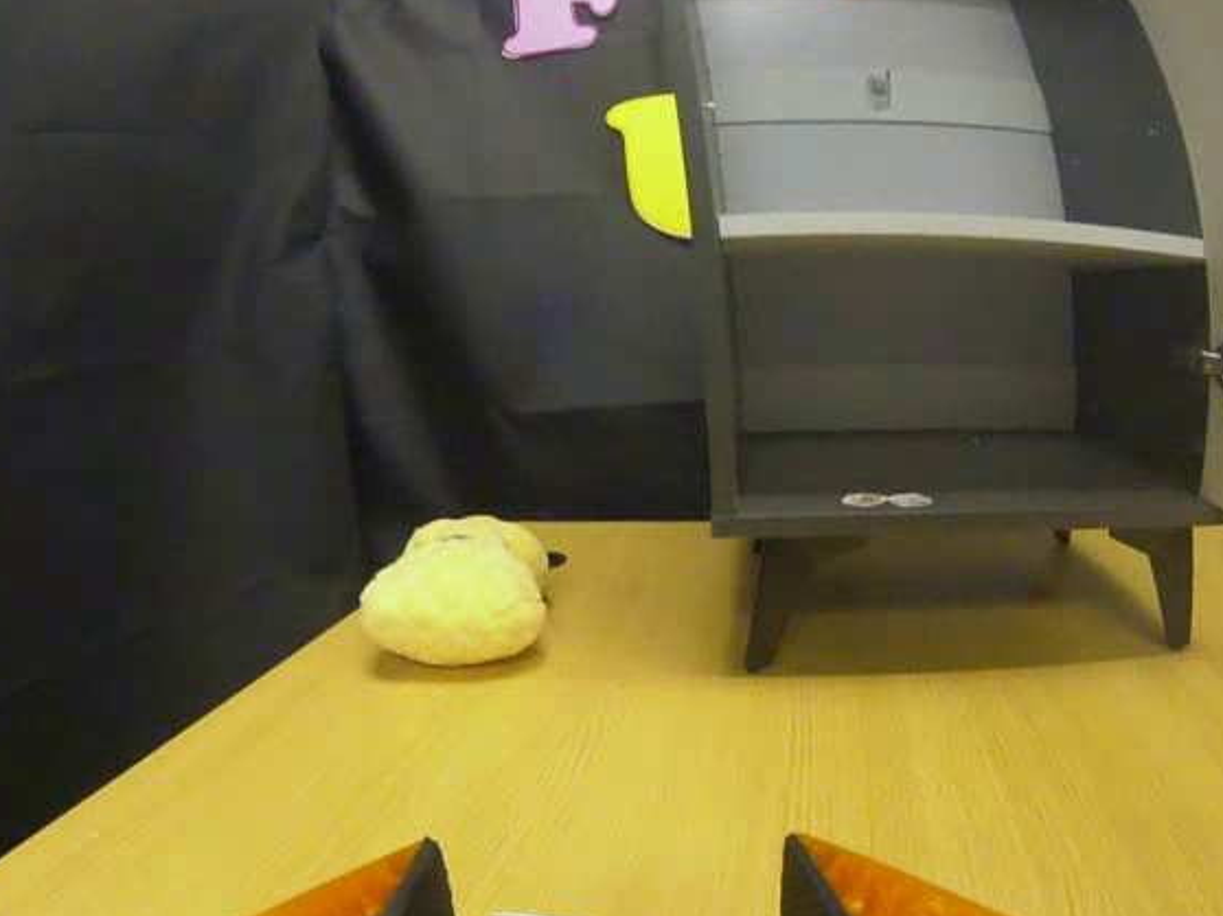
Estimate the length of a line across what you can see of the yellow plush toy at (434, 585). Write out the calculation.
True size ≈ 12.2 cm
Edge pixels: (375, 576), (543, 604)
Size in the image = √((543 - 375)² + (604 - 576)²) = 170 px
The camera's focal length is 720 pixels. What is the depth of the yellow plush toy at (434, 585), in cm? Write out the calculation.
Distance = focal length × true size / size in the image = 720 × 12.2 / 170 = 51.7 cm
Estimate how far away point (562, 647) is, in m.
0.51
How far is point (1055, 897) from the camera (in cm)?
23.2
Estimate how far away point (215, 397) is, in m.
0.80
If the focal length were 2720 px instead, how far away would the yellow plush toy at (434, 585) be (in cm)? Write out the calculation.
Distance = focal length × true size / size in the image = 2720 × 12.2 / 170 = 195.2 cm
